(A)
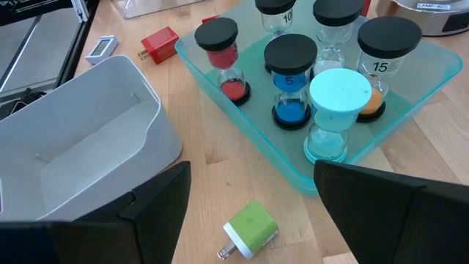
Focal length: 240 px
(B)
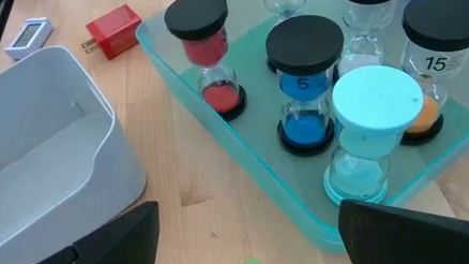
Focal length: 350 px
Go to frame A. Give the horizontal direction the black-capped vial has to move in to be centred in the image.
Left.
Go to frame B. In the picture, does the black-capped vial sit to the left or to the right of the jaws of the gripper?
Right.
